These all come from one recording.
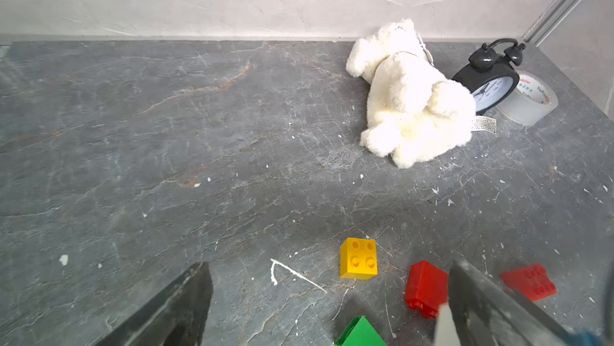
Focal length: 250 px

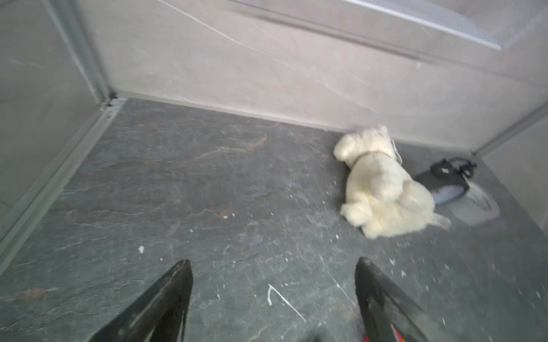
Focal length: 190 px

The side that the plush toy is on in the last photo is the right.
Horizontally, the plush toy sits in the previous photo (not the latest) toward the right.
